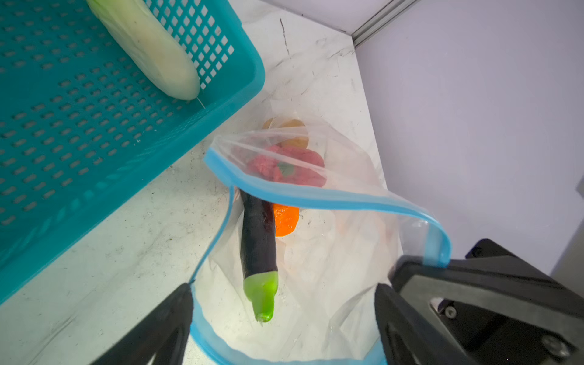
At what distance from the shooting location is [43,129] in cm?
19.5

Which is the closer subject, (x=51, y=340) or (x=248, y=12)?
(x=51, y=340)

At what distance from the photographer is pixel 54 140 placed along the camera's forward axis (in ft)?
0.65

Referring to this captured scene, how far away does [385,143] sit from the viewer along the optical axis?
0.64 m

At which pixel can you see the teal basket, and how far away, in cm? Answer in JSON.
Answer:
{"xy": [94, 176], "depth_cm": 21.3}

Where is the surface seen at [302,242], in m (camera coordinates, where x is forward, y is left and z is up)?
(0.372, -0.028, -0.106)

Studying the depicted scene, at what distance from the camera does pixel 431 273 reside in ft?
0.31

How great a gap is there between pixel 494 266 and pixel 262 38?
42.9 cm

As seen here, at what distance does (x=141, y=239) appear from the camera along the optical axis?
0.759 feet

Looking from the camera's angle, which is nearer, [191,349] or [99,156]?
[99,156]

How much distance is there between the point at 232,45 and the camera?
0.23m

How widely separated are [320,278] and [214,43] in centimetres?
38.3

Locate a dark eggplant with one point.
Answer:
(257, 233)

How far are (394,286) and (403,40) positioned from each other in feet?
2.16

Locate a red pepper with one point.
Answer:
[290,167]

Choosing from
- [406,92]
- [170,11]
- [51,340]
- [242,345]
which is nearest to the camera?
[51,340]

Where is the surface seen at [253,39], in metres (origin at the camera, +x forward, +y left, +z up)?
(0.371, 0.060, 0.238)

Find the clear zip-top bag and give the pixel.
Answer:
[341,271]

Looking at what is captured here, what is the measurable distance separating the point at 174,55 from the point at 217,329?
31.7 cm

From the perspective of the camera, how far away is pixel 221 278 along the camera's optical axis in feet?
0.91

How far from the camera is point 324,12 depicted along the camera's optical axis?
50.7cm
